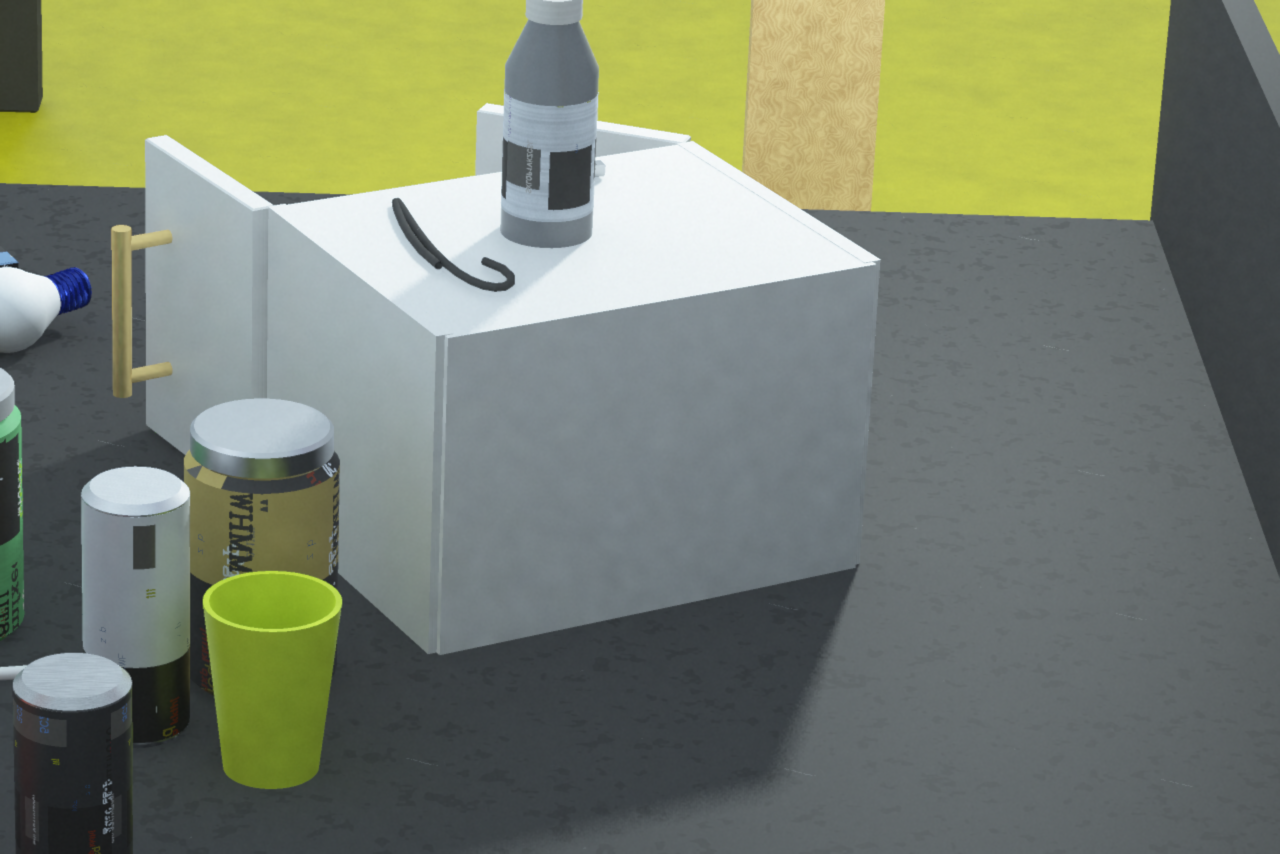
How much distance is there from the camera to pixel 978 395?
103.96 inches

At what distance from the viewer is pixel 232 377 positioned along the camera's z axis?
2.434 m

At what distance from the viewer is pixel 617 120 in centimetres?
503.2

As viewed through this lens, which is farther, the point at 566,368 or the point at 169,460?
the point at 169,460

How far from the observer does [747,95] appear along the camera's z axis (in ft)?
11.254

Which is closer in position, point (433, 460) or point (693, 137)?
point (433, 460)

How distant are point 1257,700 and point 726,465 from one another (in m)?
0.307

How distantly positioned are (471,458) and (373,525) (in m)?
0.097

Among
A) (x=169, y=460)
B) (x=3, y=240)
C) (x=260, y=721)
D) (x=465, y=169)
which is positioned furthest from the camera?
(x=465, y=169)

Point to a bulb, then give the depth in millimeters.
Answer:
(37, 303), 2618 millimeters

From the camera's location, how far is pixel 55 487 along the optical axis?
2.463 metres

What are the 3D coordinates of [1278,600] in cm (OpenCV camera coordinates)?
(35.0, 9.5, 239.4)

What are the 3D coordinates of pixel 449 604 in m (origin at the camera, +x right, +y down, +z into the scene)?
(-0.100, 0.093, 2.281)

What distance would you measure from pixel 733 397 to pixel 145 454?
38.4cm

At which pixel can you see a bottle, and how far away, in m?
(549, 130), 2.312 m

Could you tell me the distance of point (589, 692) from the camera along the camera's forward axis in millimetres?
2258

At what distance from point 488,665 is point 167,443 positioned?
332 millimetres

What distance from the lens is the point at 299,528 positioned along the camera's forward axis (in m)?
2.191

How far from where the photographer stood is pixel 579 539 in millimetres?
2308
